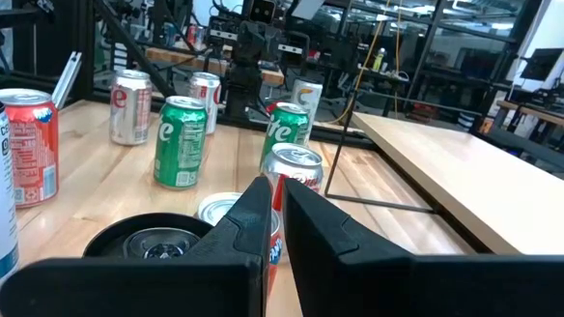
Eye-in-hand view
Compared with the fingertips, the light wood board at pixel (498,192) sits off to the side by 201 mm to the right.
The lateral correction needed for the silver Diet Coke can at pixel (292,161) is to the right.
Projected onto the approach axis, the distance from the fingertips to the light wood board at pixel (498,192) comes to 142 mm.
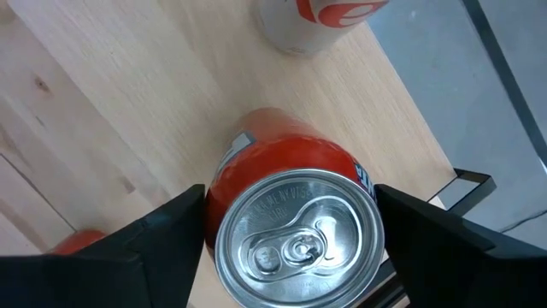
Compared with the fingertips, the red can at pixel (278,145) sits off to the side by 9 mm to the left.
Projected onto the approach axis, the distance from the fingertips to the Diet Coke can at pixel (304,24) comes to 60 mm.
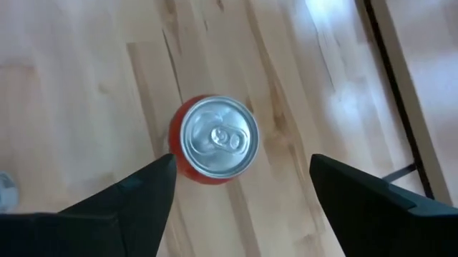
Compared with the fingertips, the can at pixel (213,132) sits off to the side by 20 mm to the left.
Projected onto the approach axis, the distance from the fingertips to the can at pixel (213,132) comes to 42 mm.
